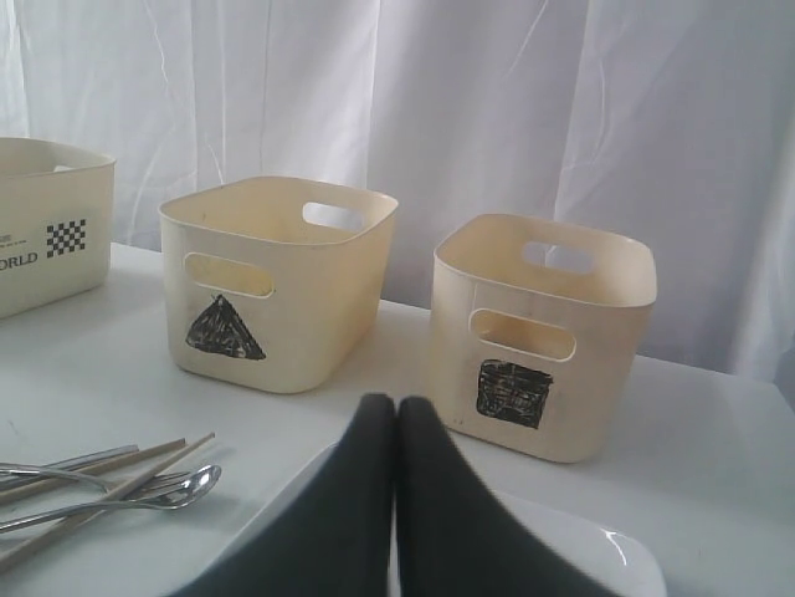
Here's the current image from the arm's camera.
To get my fingers lined up with the large white square plate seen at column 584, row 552, which way and how far do I move sideways (centimetres)? Roughly is fine. -> Right: 13 centimeters
L/R offset to the triangle bin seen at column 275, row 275 from the tips (centimetres)? Roughly is fine. -> Left: 9 centimeters
How far is the large white square plate from the tool's pointing line, up or down, in the wrist camera image (centimetres)? Roughly is fine. -> Down: 25 centimeters
How much more forward travel do the fingers need to be level with the triangle bin (centimetres)? Roughly is fine. -> 36 centimeters
how far do the fingers have to go forward to get to the large white square plate
I need it in centimetres. Roughly is fine. -> 22 centimeters
